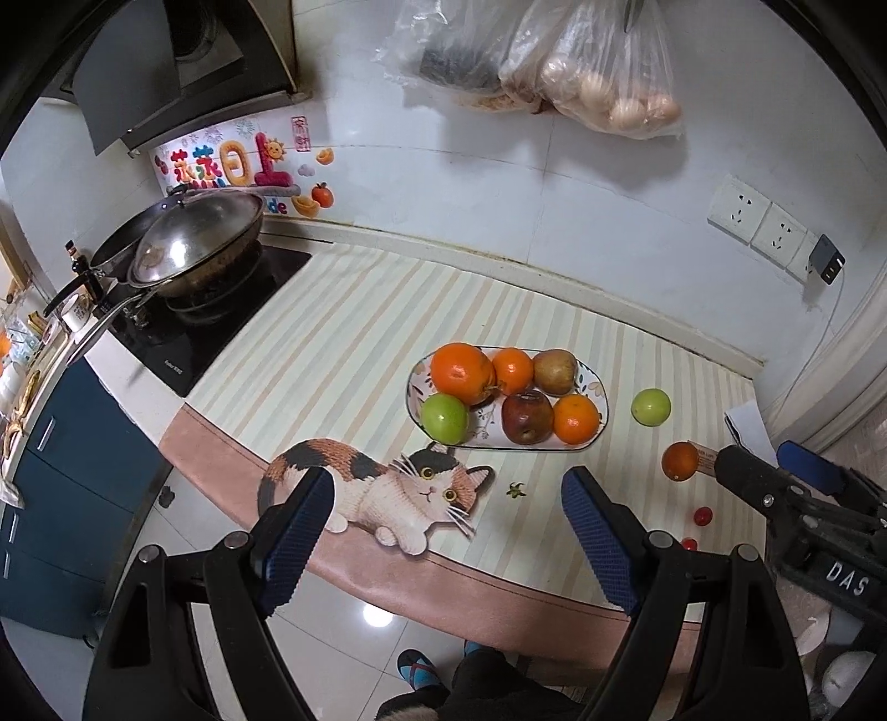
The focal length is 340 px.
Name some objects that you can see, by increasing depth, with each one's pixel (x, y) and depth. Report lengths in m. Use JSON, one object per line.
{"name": "red cherry tomato", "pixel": [703, 516], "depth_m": 0.341}
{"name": "green apple", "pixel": [444, 418], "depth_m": 0.379}
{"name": "dark red apple", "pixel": [527, 416], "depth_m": 0.380}
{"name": "orange fruit", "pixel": [576, 420], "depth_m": 0.389}
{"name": "orange fruit", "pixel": [460, 370], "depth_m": 0.404}
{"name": "green apple", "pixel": [651, 407], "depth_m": 0.416}
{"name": "orange fruit", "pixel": [513, 367], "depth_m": 0.427}
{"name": "oval patterned plate", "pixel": [485, 431], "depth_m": 0.432}
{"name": "metal wok with lid", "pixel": [204, 238], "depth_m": 0.444}
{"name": "black induction cooktop", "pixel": [178, 352], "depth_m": 0.506}
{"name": "red cherry tomato", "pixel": [320, 193], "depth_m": 0.615}

